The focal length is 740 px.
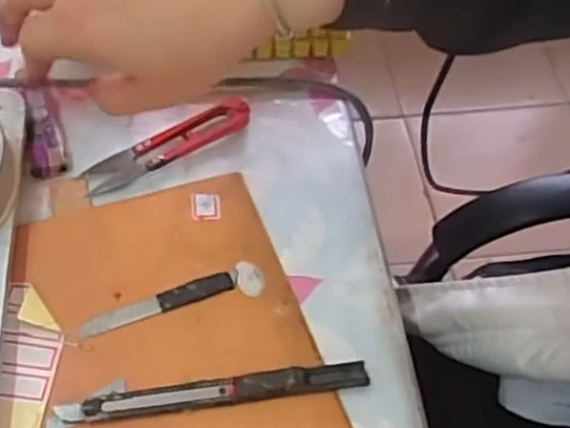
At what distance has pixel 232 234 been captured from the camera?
377 millimetres

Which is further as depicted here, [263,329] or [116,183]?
[116,183]

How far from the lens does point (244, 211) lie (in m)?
0.388

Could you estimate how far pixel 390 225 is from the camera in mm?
1192

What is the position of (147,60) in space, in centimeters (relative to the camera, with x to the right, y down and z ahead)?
(-6.3, -7.0, 33.7)

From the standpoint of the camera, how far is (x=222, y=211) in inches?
15.15

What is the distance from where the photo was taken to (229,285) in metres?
0.357

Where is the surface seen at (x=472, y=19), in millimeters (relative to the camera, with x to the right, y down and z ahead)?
(84, -88, 354)

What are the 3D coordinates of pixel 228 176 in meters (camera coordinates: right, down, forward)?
(-0.031, -0.020, 0.400)

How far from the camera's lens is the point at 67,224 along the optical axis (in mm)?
368

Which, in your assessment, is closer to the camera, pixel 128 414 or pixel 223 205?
pixel 128 414

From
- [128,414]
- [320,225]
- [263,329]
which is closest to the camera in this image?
[128,414]

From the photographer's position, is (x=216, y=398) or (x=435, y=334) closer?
(x=216, y=398)

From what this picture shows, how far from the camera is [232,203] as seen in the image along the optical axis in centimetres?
39.0

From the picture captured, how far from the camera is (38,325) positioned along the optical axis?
0.333 metres

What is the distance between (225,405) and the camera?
0.320 meters

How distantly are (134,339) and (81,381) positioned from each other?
0.031m

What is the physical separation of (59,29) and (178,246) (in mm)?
118

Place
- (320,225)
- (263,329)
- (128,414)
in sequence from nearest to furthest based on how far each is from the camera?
(128,414) < (263,329) < (320,225)

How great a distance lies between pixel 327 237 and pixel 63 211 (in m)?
0.138

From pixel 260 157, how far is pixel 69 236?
4.48 inches

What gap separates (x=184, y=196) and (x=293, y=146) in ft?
0.228

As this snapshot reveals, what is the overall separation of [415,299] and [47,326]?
21.4 centimetres
